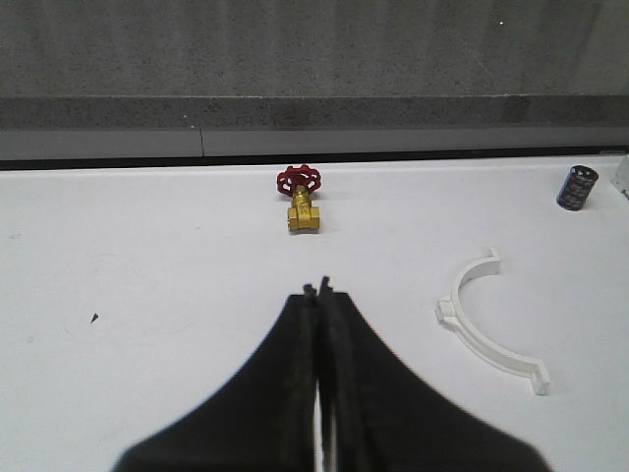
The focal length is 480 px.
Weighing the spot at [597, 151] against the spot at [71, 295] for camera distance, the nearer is the spot at [71, 295].
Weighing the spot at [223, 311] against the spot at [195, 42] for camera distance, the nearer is the spot at [223, 311].
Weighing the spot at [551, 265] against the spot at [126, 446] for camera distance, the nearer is the spot at [126, 446].
